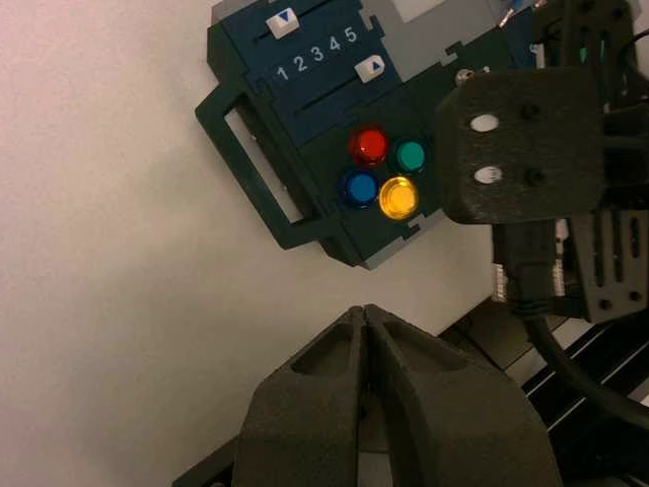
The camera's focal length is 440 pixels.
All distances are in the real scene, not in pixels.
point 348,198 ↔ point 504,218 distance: 19 cm.
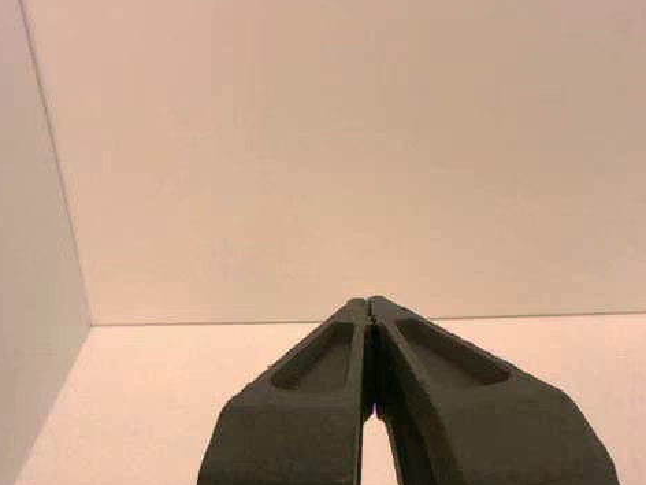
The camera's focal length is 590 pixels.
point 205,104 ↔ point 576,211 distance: 41 cm.
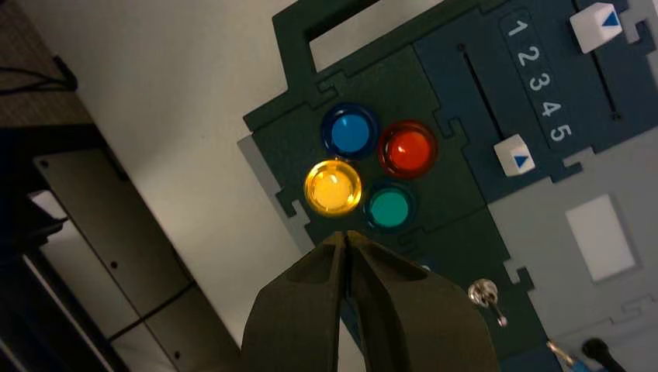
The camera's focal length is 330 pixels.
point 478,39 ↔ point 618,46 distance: 7 cm.
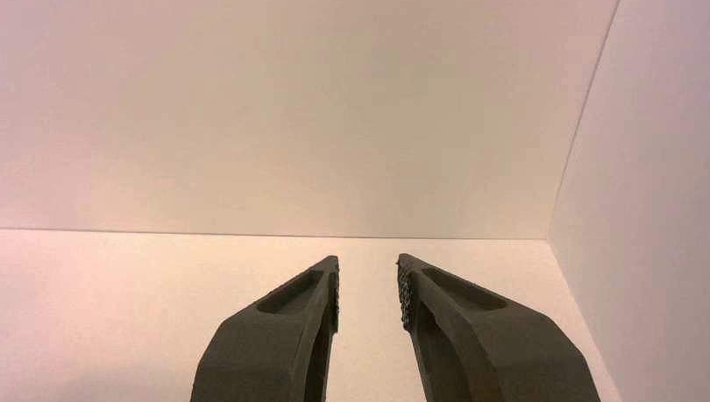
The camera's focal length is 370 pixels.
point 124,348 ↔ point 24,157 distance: 42 cm.
